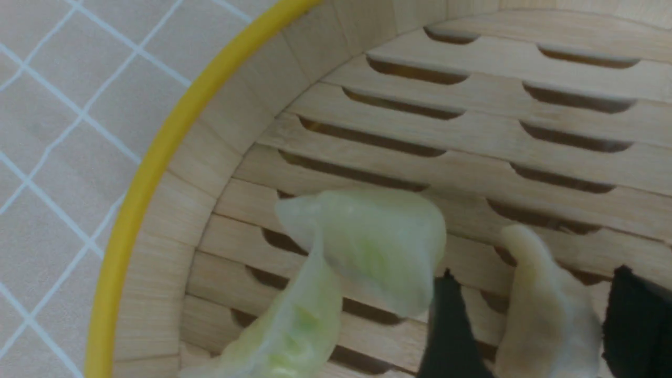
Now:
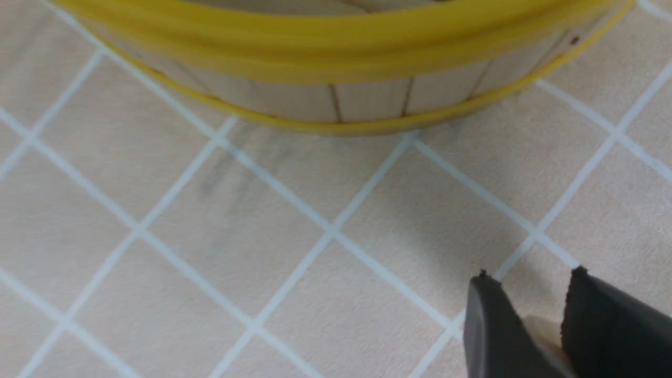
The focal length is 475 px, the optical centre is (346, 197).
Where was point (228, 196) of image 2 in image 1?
out of view
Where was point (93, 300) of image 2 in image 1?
out of view
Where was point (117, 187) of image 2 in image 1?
out of view
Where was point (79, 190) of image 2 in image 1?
out of view
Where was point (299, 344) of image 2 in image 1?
out of view
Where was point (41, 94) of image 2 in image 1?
out of view
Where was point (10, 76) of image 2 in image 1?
out of view
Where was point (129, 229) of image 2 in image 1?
out of view
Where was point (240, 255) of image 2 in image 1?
out of view
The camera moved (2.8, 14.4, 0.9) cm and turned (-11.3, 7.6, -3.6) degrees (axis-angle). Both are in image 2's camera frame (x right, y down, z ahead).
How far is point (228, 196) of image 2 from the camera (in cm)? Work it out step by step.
In image 1: out of view, so can't triangulate
Depth ≈ 15.8 cm
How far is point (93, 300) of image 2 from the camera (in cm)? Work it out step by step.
In image 1: out of view, so can't triangulate
Depth ≈ 15.9 cm
